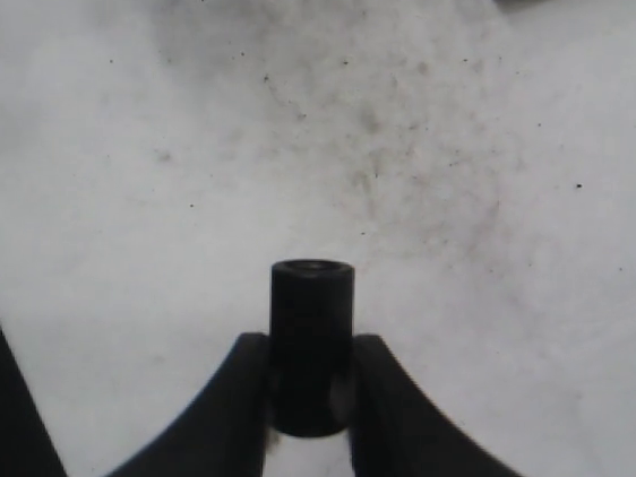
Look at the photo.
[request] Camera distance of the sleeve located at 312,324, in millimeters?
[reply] around 111 mm
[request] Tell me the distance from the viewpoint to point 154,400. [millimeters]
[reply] around 327 mm
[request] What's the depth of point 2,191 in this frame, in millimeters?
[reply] around 320 mm
